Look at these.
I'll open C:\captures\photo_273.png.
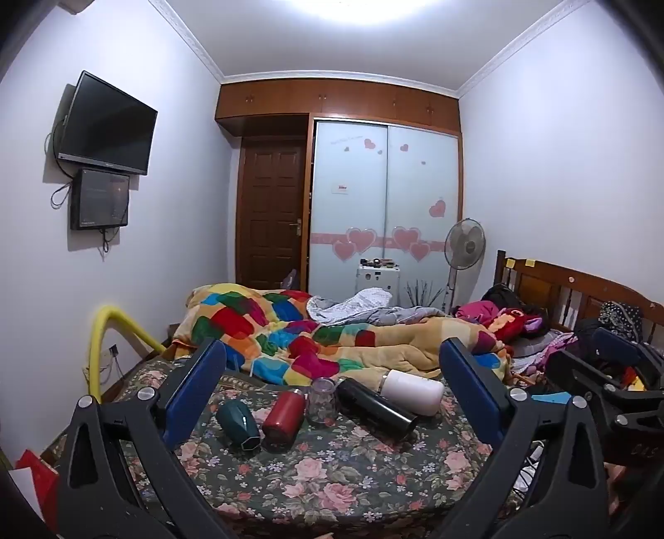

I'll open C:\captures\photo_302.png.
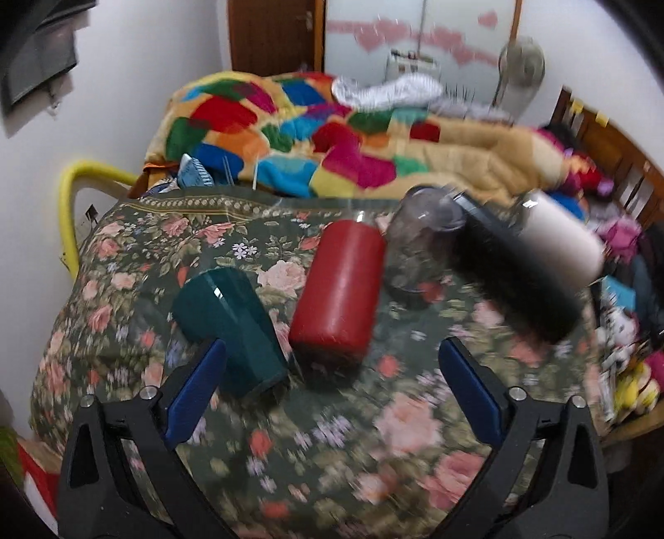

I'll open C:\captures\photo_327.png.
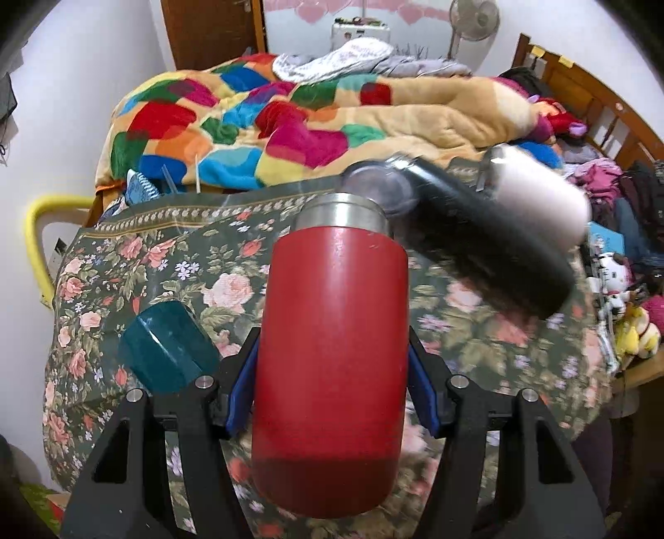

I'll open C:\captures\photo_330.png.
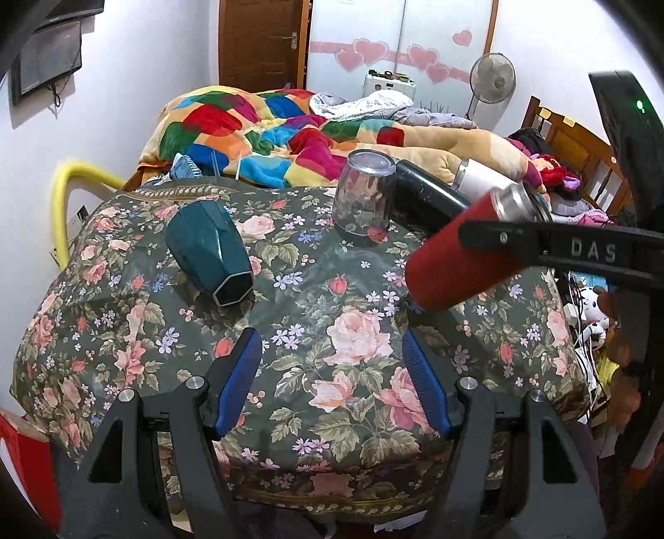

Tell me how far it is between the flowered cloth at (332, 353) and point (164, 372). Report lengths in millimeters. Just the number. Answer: 157
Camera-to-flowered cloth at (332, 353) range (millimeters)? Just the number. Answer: 210
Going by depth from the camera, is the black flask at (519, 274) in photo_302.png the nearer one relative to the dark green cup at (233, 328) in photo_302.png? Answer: no
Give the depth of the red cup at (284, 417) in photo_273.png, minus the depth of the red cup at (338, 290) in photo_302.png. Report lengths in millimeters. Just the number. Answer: 242
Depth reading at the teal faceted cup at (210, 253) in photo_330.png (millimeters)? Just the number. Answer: 195
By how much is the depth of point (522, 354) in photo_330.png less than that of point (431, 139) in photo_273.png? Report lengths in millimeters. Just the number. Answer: 2030
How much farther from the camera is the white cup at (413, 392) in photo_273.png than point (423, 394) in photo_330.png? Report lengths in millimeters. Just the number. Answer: 396
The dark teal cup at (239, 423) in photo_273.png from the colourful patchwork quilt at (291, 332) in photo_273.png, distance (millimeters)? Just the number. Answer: 687
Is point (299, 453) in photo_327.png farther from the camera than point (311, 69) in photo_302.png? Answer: no
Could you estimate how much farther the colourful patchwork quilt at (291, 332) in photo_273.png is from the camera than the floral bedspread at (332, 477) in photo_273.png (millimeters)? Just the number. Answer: 738
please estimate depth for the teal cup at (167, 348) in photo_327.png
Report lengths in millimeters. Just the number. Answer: 133
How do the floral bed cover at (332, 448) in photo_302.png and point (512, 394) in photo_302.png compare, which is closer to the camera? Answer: point (512, 394) in photo_302.png
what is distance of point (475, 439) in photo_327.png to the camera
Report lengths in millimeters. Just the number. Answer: 48
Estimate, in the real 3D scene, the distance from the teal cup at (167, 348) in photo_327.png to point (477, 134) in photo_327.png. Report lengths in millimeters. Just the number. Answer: 660
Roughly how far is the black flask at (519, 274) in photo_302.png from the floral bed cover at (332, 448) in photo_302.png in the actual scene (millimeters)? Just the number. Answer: 228
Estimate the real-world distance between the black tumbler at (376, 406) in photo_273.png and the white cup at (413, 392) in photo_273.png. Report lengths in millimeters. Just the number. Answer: 89
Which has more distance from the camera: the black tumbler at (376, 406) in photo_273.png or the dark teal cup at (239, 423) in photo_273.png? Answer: black tumbler
